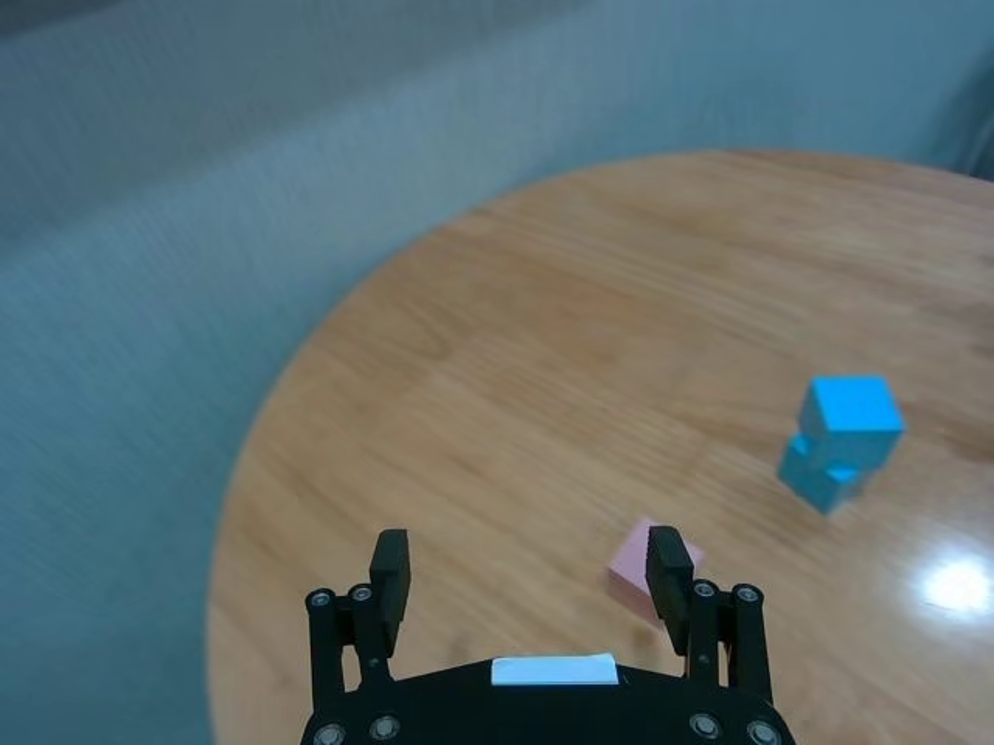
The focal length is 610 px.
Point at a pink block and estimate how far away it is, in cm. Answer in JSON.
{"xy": [626, 573], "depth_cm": 25.7}
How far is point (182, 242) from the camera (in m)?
0.388
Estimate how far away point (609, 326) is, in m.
0.396
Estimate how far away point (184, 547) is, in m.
0.528
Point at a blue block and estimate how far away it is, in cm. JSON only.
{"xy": [850, 419], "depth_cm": 25.6}
